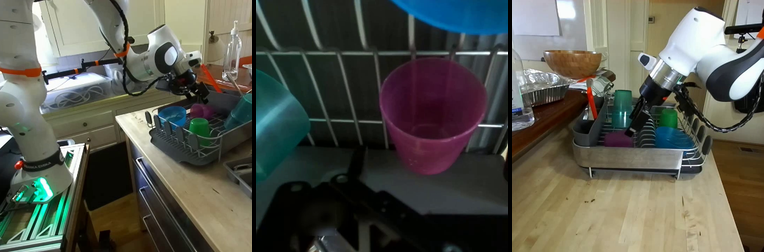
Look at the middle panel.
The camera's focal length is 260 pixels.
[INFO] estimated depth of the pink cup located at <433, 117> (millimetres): 249
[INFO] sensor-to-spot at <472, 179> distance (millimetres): 262
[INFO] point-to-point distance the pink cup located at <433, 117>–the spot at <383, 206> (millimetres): 171
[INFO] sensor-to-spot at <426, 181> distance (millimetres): 267
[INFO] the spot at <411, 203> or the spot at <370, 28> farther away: spot at <411, 203>
